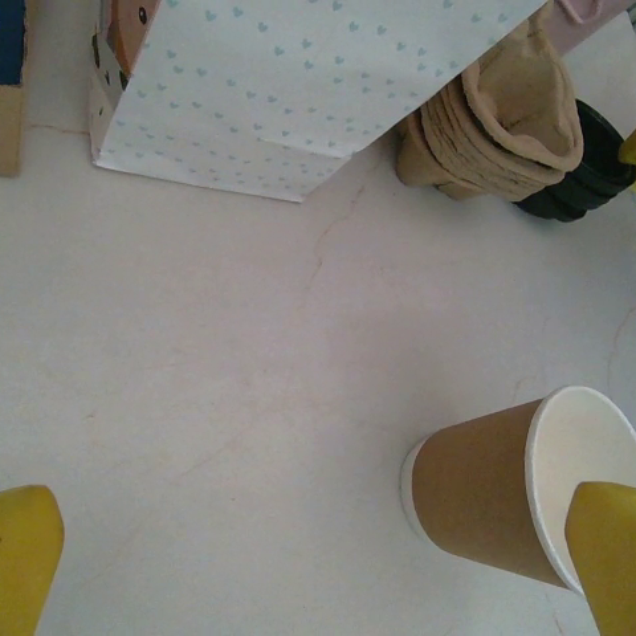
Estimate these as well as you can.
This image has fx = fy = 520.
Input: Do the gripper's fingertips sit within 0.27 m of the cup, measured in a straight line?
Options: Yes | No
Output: Yes
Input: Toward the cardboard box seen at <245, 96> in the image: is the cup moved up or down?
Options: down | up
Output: up
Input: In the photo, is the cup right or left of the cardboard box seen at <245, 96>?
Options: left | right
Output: right
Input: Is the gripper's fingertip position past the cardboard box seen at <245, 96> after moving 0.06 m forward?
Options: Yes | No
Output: No
